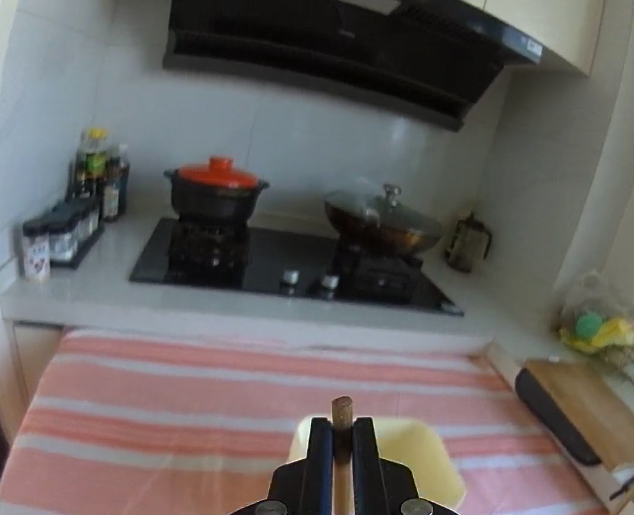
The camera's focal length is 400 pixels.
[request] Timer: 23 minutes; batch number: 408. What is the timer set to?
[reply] 23 minutes
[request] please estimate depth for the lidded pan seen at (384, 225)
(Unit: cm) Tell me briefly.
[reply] I'd estimate 88 centimetres.
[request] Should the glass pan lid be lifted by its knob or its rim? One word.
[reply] Knob
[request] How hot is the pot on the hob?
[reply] I can't tell its temperature from a photo.
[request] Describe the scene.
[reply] This is a kitchen with a black hob set in a pale counter, holding a dark pot with an orange-red lid and a pan with a glass lid. Bottles and jars stand on the left, and a black range hood hangs above. In front, a gripper holds a wooden stick over a pale yellow container on a striped cloth.
